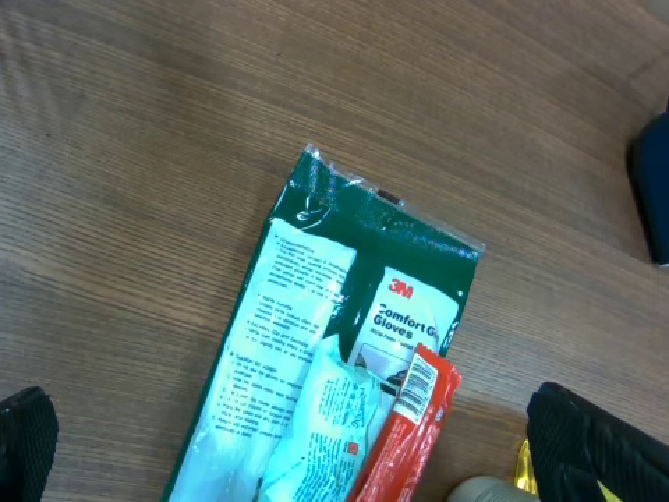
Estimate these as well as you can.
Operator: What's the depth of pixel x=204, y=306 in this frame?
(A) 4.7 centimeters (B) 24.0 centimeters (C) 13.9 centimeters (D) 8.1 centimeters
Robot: (B) 24.0 centimeters
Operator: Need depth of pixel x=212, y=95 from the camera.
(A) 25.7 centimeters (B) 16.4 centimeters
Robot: (A) 25.7 centimeters
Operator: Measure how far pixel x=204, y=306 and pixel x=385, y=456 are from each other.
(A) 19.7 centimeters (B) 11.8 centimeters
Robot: (B) 11.8 centimeters
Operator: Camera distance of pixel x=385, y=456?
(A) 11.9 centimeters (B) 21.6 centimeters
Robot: (B) 21.6 centimeters
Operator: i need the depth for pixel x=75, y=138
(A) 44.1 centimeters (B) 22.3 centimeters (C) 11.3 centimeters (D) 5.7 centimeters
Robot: (B) 22.3 centimeters
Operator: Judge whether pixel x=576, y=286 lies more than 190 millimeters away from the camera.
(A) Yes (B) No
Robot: (A) Yes
